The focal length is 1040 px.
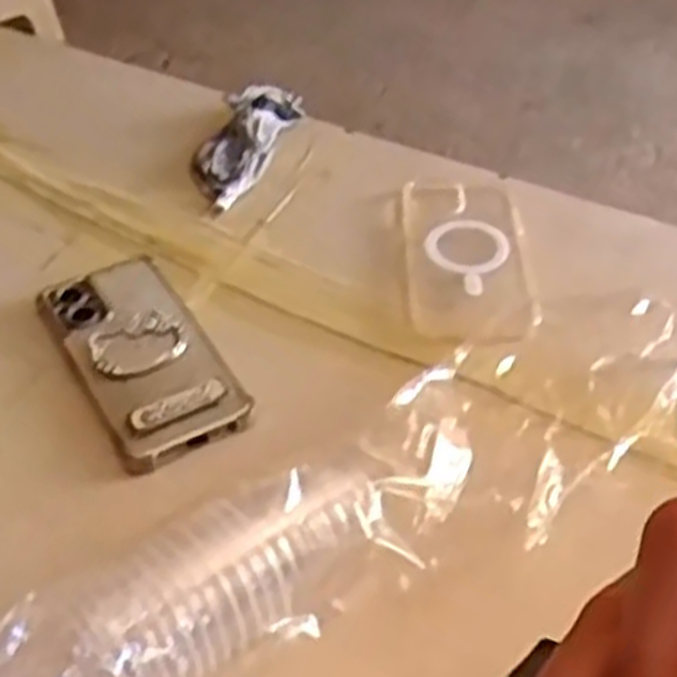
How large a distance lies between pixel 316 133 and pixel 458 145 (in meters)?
0.79

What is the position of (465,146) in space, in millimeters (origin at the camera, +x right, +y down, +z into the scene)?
(194, -293, 1571)

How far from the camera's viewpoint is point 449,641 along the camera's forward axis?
49.6cm

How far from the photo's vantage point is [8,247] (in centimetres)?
73.2

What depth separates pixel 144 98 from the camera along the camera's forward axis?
0.85 metres

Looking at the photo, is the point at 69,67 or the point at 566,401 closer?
the point at 566,401

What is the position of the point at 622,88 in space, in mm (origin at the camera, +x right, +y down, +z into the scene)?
(477, -422, 1698)

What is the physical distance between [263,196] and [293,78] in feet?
3.70

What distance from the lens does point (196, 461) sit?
0.58 meters

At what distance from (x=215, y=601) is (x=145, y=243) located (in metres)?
0.32

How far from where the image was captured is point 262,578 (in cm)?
48.5

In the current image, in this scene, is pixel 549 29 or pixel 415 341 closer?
pixel 415 341

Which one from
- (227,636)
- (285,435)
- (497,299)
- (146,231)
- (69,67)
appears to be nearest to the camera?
(227,636)

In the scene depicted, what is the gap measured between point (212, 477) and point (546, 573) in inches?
7.31

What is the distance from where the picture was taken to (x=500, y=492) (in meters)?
0.52

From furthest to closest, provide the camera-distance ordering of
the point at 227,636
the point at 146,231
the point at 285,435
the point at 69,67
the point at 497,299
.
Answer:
the point at 69,67
the point at 146,231
the point at 497,299
the point at 285,435
the point at 227,636

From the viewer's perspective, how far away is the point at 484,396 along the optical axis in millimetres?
615

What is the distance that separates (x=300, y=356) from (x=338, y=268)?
0.09 m

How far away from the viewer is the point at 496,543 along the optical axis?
0.52 meters

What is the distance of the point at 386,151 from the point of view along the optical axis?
809 mm

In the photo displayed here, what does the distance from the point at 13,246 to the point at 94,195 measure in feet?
0.22

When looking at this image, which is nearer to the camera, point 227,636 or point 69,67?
point 227,636

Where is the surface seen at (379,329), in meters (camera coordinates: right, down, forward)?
(0.026, -0.006, 0.659)
